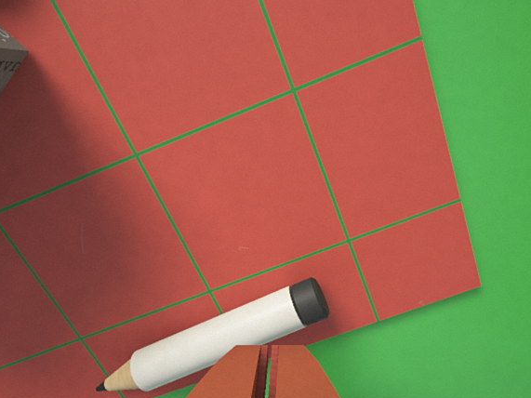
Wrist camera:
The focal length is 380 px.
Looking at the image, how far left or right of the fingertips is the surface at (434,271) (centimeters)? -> 5.7 to the right
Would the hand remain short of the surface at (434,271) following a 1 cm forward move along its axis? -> yes
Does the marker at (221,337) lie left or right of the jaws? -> left
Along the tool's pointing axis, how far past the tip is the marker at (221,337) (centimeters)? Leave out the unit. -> 1.5
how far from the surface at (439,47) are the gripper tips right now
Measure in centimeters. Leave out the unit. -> 10.2
